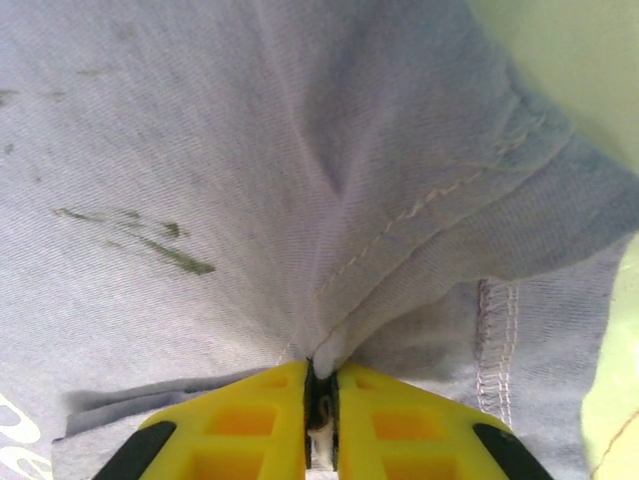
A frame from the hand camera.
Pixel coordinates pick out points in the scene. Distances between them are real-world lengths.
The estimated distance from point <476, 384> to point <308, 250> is forty-nine millimetres.
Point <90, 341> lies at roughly one hundred twelve millimetres from the camera.
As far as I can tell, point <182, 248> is eighty-six millimetres from the camera.
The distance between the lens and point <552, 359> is eighty millimetres.
